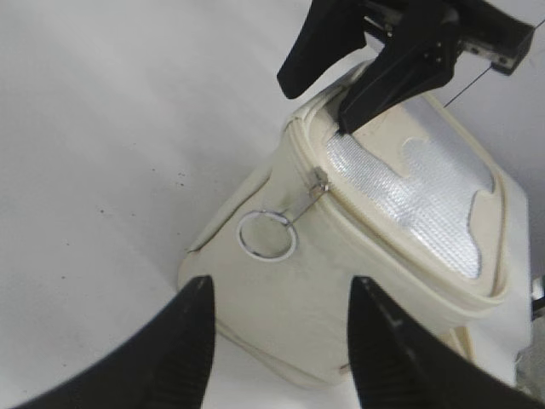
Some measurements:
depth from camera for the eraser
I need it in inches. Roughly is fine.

eraser not visible

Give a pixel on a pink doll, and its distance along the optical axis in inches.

not in frame

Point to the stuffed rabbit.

no stuffed rabbit in view

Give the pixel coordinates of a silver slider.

[319, 181]

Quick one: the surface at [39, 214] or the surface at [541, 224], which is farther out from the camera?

the surface at [541, 224]

